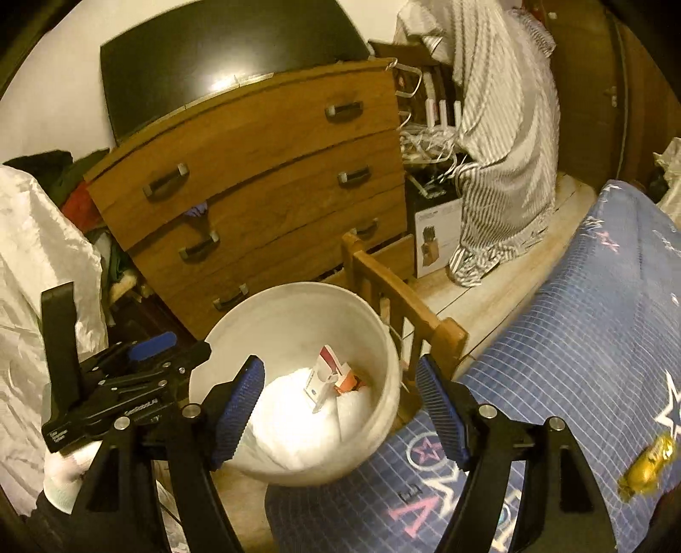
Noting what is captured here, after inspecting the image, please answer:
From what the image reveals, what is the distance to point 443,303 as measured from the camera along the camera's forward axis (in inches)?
40.67

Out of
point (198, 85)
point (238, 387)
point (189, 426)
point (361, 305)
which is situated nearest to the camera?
point (189, 426)

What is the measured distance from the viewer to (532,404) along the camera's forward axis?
0.221m

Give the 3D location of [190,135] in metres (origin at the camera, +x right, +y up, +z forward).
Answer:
(-0.325, 0.339, 0.430)

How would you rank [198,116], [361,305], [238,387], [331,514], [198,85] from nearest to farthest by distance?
[238,387] < [331,514] < [361,305] < [198,116] < [198,85]

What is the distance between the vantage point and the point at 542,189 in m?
1.005

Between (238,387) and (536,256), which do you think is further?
(536,256)

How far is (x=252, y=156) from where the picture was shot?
53.7 centimetres

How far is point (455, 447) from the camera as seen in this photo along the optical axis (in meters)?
0.063

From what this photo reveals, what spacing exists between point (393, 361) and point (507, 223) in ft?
3.706

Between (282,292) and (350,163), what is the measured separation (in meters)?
0.466

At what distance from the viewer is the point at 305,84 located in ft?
1.567

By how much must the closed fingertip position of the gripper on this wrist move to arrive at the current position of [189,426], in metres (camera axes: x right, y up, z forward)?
(-0.049, -0.007, -0.063)

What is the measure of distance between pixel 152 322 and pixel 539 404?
956 millimetres

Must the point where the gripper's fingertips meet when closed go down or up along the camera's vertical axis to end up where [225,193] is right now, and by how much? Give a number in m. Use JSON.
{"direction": "up", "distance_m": 0.271}

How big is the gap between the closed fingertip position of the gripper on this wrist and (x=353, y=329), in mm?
248

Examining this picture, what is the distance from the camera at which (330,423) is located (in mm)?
354

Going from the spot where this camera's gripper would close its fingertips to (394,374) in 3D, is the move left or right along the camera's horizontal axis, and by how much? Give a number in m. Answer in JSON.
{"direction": "right", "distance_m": 0.059}

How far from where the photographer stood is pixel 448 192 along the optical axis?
901mm

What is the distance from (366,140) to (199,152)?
1.449ft

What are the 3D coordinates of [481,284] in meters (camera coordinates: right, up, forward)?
(0.635, 0.024, 1.054)

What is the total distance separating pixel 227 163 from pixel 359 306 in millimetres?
458

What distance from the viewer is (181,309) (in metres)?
0.681

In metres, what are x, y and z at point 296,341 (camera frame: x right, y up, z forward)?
(-0.073, -0.088, 0.438)

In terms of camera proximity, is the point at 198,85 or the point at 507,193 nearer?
the point at 198,85

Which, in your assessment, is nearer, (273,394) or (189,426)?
(189,426)

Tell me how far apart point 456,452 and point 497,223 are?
122.9 centimetres
